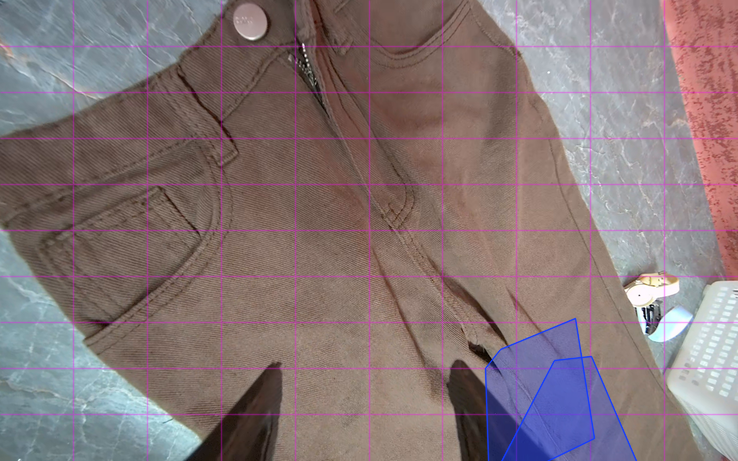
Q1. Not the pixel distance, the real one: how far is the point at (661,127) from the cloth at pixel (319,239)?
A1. 0.486 m.

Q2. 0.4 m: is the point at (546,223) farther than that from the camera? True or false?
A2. False.

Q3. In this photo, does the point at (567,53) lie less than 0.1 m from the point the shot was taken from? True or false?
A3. False.

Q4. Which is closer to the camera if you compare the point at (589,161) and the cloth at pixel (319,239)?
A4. The cloth at pixel (319,239).

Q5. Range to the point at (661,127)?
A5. 0.352 m.

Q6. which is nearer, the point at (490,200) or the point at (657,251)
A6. The point at (490,200).

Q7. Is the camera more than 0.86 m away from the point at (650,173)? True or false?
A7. False.

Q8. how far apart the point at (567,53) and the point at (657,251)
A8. 0.313 m.

